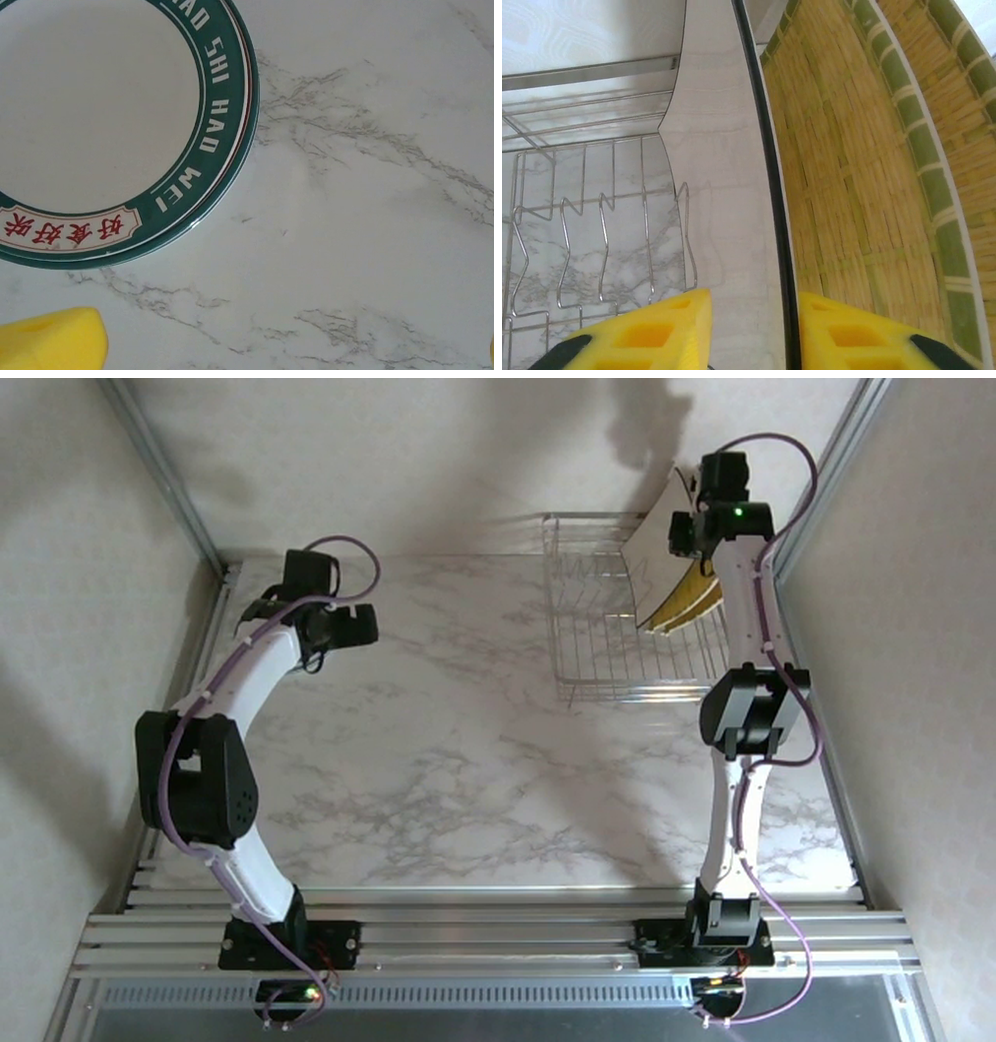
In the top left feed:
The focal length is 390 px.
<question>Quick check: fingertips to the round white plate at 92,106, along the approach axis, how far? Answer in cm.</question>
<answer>14.8 cm</answer>
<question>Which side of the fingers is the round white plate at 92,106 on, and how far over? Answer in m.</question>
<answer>left 0.120 m</answer>
